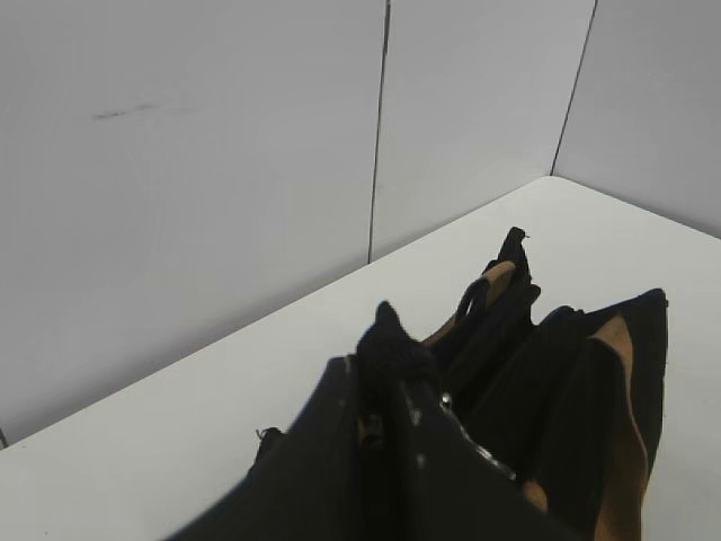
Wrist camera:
how far is it the spot at <401, 409> to the spot at <225, 416>
[centimetres] No need to be exact. Just the number.

39

The spot at <197, 65> and the spot at <2, 73>: distance? [centimetres] No need to be exact. Just the number.

13

ok so the spot at <401, 409> and the spot at <2, 73>, which one is further away from the camera in this shot

spot at <2, 73>

Is the spot at <133, 438> at less than 20 cm from the camera? (yes/no)

no

Depth to the spot at <225, 416>, please. [centimetres] No need to be exact. Just the number.

45

How far into the scene is the spot at <85, 33>, counting from the camera? [centimetres] No need to be exact. Just the number.

35

